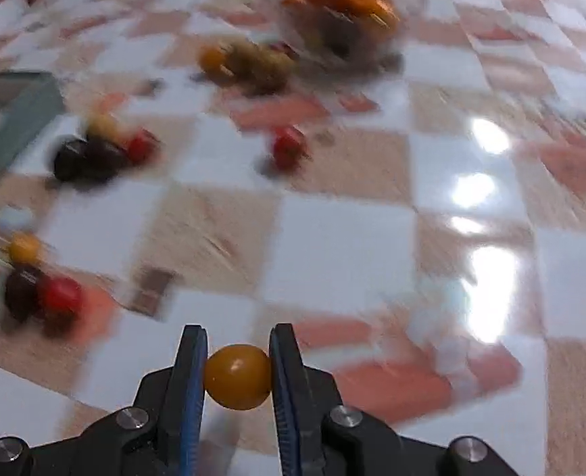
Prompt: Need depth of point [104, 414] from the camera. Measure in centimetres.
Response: approx. 14.6 cm

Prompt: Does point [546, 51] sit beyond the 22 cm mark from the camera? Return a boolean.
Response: true

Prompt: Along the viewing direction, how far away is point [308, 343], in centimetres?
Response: approx. 16.4 cm

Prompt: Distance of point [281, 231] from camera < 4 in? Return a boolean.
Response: false

